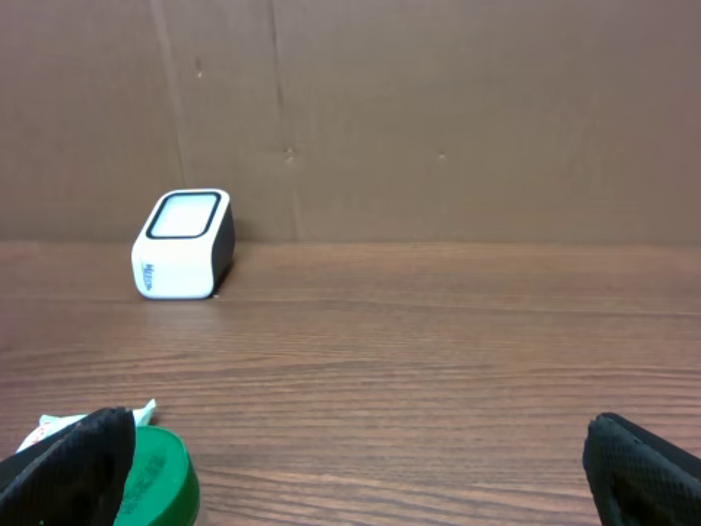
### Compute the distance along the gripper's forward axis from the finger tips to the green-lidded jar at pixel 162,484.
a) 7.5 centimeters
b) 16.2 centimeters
a

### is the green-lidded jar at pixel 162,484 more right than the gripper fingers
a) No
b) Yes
a

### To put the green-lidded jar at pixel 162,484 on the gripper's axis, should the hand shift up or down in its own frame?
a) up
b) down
b

